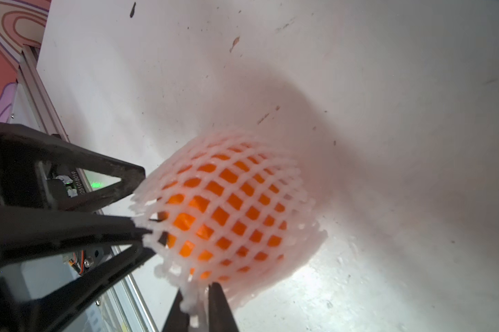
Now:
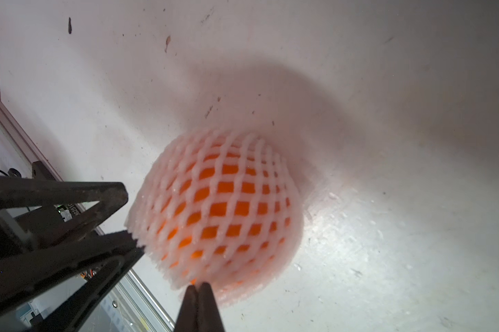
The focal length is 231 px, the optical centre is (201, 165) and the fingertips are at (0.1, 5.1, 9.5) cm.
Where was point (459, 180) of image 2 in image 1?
out of view
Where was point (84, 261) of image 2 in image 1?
[108, 234]
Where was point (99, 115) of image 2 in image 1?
[138, 101]
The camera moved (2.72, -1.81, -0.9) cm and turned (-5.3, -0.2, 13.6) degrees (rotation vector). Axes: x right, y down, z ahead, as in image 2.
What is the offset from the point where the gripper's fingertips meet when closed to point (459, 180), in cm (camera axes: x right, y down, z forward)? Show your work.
In image 1: out of view, so can't triangulate
Estimated depth ≈ 9.8 cm
Right of the camera = (x − centre x) × depth / focal length = (459 − 201) × 9.8 / 231 = 10.9 cm
Down from the camera = (y − centre y) × depth / focal length = (180 − 165) × 9.8 / 231 = 0.6 cm
From the fingertips = (right, down, depth) − fingertips = (10.9, 0.6, 9.8) − (0.1, 5.1, 9.5) = (10.8, -4.5, 0.3) cm
If I closed now, would that point be between the fingertips? no
